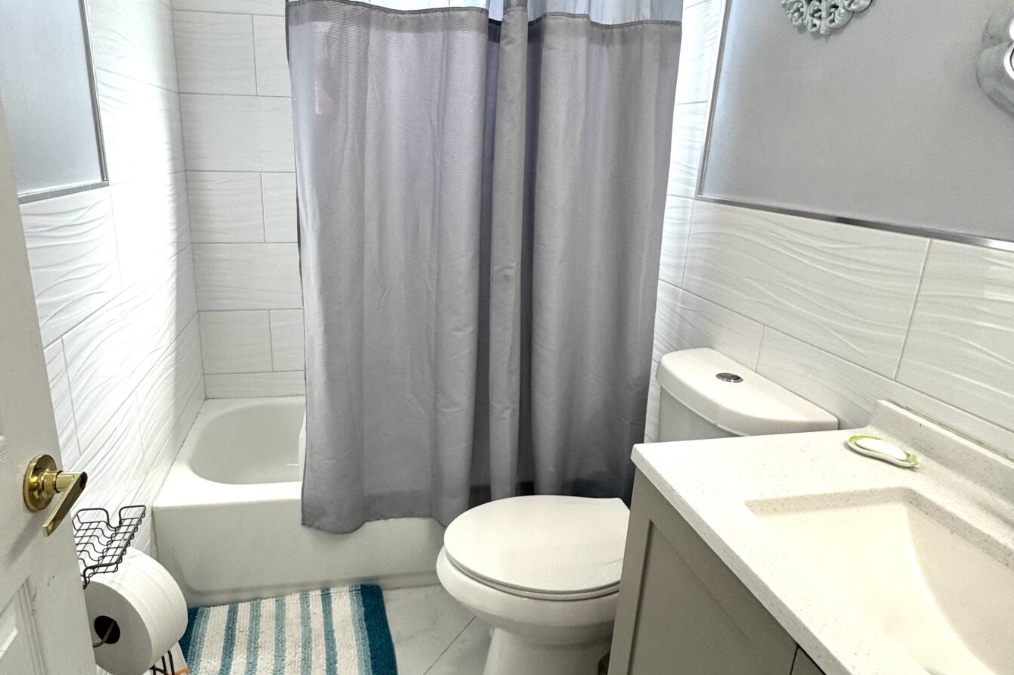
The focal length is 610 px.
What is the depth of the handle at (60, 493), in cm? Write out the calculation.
Opposite edges: (86, 473), (44, 535)
Real size ≈ 8.6 cm
Apparent size = √((86 - 44)² + (535 - 473)²) = 75 px
Distance = focal length · real size / apparent size = 610 · 8.6 / 75 = 69.9 cm
